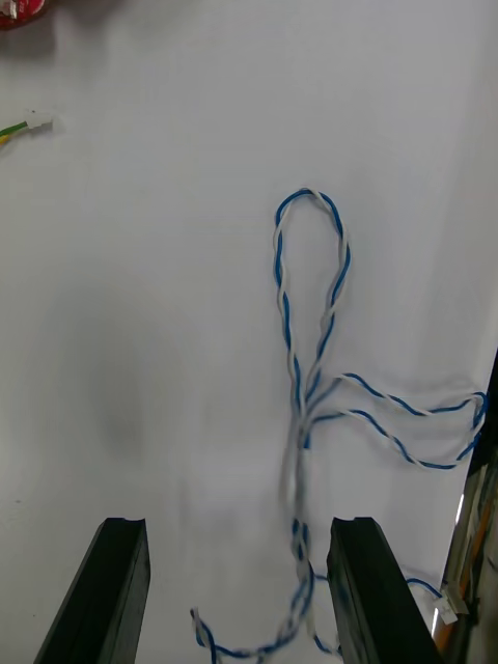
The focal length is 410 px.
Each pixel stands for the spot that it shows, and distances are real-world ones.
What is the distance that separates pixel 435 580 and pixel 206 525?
0.080 meters

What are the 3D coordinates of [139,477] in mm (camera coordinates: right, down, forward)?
(-31, 45, 126)

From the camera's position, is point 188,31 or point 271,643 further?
point 271,643

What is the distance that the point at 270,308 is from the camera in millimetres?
117

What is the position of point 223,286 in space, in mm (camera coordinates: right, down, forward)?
(-5, -13, 115)

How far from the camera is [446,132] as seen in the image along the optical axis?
10.9cm

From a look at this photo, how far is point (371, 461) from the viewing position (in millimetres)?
128

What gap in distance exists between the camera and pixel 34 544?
0.425ft

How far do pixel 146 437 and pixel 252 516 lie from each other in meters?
0.042

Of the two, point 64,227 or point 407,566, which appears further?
point 407,566

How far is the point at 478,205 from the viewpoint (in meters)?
0.113

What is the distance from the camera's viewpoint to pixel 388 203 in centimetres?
11.2

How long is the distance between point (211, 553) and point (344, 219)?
0.112 meters

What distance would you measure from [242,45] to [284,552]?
5.86 inches

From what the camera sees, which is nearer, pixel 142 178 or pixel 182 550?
pixel 142 178

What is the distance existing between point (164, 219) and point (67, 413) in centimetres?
6.3

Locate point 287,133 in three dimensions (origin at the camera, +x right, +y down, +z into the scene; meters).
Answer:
(0.013, -0.052, 0.107)

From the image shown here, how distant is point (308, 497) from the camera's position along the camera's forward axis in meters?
0.129

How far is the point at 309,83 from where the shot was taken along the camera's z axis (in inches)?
4.14

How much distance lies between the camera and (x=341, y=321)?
0.118 m

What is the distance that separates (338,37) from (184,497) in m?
0.136
